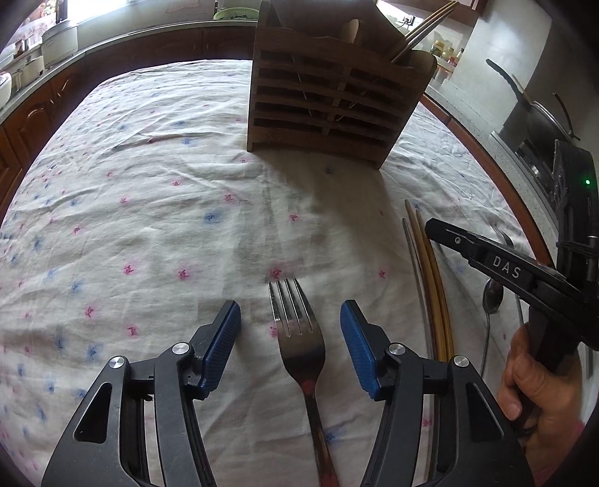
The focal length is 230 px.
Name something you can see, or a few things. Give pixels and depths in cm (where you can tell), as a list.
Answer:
- wooden slatted utensil holder (330, 101): 16.0 cm
- wok (539, 120)
- dark fork (300, 337): 11.3 cm
- spoon (490, 296)
- flowered tablecloth (131, 195): 14.8 cm
- chopsticks (431, 277): 15.9 cm

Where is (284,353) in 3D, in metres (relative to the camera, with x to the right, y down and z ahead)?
(-0.002, 0.055, 0.109)

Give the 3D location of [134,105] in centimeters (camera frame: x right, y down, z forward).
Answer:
(-21.3, -19.4, 22.2)

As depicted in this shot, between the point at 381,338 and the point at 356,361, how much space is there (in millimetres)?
15

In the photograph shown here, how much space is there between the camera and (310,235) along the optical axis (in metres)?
0.159

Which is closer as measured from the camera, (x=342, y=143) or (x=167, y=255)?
(x=167, y=255)

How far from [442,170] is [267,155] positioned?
0.815ft

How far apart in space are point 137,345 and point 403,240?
0.204 metres

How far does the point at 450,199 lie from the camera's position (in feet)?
0.745

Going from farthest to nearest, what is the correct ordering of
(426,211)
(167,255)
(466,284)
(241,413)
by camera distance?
1. (426,211)
2. (466,284)
3. (167,255)
4. (241,413)

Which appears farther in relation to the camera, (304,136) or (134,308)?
(304,136)

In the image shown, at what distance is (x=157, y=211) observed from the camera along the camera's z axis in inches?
5.75

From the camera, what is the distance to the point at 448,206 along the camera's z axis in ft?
0.722

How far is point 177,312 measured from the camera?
0.379ft

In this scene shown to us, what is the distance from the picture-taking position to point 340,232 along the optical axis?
16.6cm

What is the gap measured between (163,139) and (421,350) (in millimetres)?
284

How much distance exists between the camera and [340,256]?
15.5 cm

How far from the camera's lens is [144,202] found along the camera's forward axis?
148 millimetres
